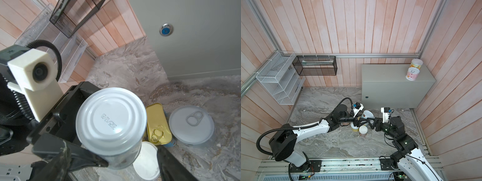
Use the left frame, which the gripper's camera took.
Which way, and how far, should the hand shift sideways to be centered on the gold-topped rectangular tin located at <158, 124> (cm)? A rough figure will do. It comes to 12cm right.
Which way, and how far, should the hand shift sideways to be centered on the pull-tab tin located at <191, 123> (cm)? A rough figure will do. It comes to 16cm right.
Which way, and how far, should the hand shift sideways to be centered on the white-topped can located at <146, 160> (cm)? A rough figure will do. It comes to 7cm right.
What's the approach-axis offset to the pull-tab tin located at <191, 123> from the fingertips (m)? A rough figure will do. It's 0.10m.
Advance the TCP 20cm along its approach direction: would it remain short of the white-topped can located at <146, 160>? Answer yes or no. no
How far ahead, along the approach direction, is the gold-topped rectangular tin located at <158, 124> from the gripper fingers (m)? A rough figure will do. That'd be 0.14m.
